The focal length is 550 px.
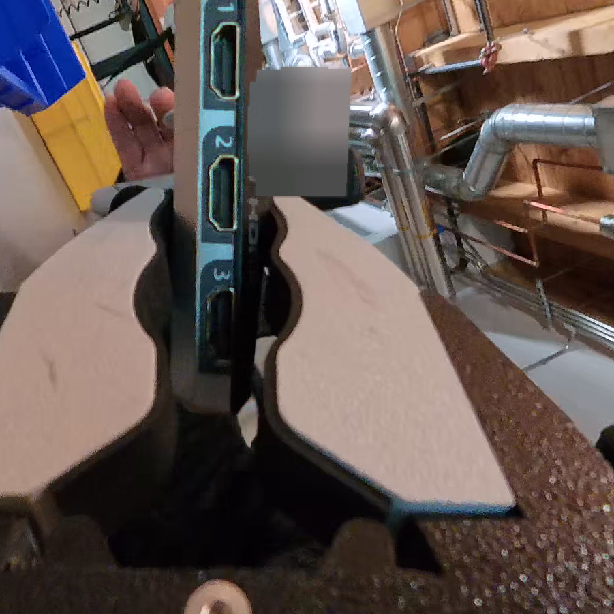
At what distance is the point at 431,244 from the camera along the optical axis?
13.810 ft

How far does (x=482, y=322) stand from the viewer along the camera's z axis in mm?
4409

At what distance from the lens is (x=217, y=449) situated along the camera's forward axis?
449 millimetres

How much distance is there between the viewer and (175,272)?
115 mm

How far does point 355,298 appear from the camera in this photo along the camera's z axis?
0.094m

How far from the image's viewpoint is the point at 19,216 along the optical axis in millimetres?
444

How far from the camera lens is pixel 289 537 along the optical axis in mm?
409

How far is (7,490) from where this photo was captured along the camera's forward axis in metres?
0.061

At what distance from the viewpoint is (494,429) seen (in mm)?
77
